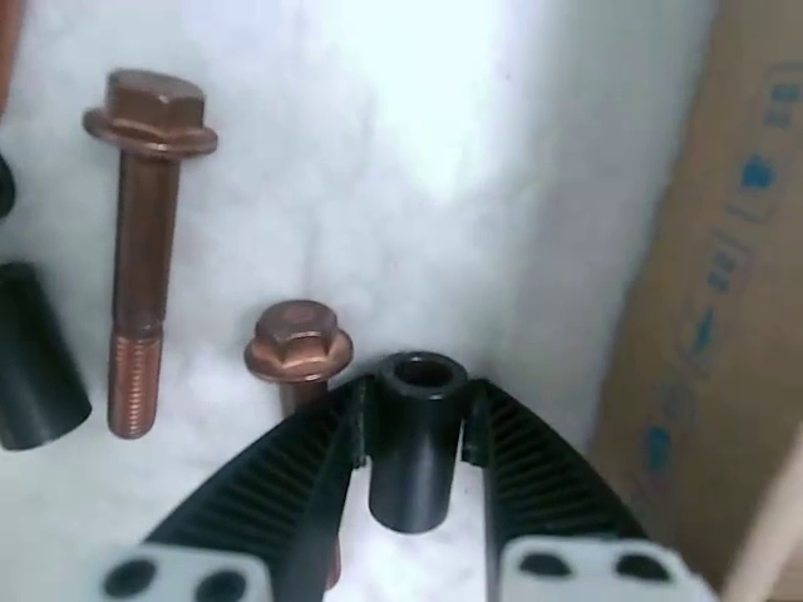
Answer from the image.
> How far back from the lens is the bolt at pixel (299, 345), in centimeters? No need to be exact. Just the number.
10
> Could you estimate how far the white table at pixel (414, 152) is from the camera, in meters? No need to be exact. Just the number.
0.09
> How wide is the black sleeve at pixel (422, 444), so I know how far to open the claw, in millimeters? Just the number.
18
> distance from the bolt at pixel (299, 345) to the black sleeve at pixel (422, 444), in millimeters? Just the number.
30
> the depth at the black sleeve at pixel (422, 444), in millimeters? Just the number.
108
